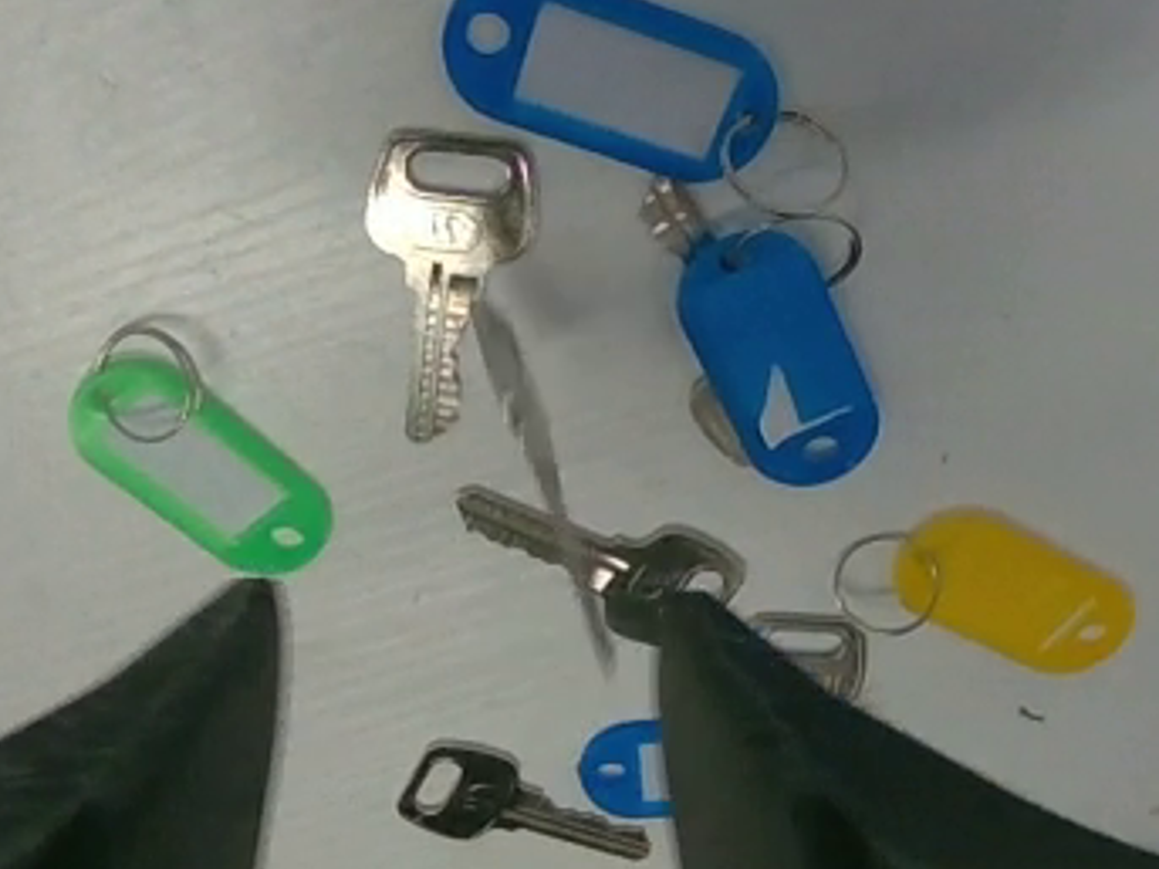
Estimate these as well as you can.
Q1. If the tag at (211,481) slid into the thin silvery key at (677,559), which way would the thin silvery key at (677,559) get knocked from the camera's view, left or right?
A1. right

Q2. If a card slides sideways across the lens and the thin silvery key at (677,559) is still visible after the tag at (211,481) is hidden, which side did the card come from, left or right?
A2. left

